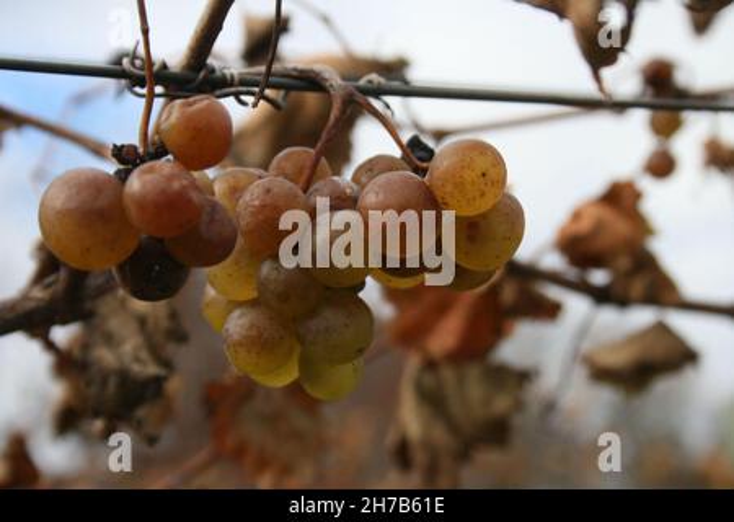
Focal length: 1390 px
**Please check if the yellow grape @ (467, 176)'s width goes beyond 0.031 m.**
no

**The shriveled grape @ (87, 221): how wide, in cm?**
1.7 cm

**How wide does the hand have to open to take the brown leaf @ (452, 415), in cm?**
5.1 cm

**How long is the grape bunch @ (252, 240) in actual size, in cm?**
8.0 cm

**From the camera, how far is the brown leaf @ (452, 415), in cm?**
47.9 cm

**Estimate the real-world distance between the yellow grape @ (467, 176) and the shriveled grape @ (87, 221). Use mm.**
63 mm

